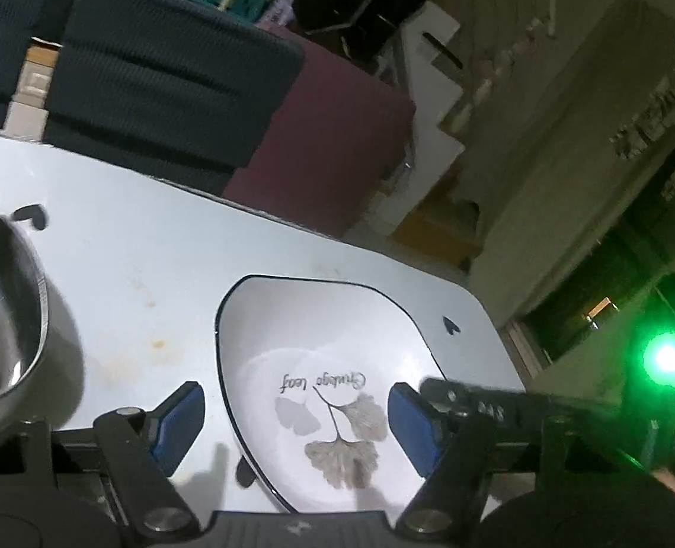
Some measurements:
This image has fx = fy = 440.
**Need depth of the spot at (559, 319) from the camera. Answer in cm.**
about 230.0 cm

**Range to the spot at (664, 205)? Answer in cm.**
about 185.9 cm

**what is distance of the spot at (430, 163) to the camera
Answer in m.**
about 2.176 m

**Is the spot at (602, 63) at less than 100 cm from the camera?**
no

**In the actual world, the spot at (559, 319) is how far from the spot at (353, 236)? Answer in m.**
about 1.281 m

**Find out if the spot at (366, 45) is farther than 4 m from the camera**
no

